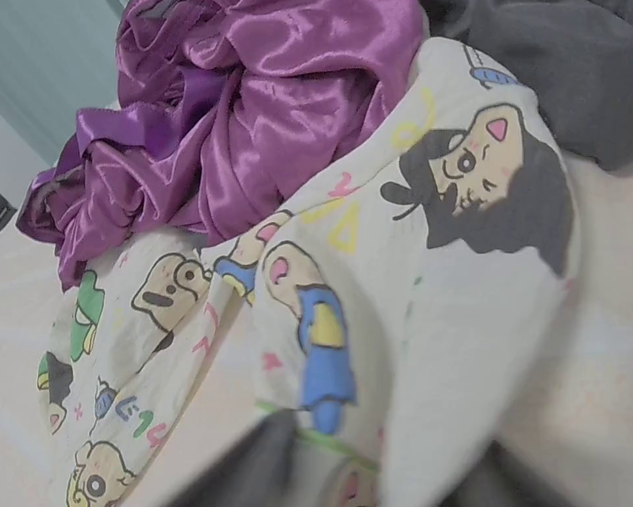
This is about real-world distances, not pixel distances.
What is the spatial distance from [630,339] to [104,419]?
201 millimetres

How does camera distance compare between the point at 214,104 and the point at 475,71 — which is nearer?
the point at 475,71

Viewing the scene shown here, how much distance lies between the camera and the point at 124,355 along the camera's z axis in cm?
14.1

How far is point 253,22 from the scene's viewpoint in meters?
0.132

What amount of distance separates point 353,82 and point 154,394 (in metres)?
0.152

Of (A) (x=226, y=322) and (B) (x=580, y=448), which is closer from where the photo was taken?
(B) (x=580, y=448)

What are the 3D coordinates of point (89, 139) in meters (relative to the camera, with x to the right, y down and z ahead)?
(-0.128, -0.061, 0.166)

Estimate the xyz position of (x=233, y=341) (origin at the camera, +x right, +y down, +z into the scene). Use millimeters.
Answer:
(-35, 37, 140)

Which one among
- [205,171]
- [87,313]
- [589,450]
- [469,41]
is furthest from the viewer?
[87,313]

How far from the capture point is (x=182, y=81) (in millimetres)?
163

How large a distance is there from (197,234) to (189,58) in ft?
0.295

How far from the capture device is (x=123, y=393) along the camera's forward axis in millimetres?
135

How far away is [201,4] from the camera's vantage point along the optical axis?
0.141 meters

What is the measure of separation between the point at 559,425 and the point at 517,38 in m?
0.128

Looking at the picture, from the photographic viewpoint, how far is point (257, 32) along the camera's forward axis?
13.1cm

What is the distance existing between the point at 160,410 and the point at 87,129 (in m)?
0.153

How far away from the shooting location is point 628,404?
0.208ft

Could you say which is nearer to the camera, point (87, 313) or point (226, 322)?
point (226, 322)

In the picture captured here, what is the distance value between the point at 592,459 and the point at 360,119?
0.129 metres

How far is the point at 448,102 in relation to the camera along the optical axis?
0.099m

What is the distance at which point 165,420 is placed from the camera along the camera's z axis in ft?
0.438

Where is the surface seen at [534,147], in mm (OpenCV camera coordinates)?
(63, -30, 83)

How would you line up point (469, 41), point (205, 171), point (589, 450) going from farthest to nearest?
point (205, 171) → point (469, 41) → point (589, 450)
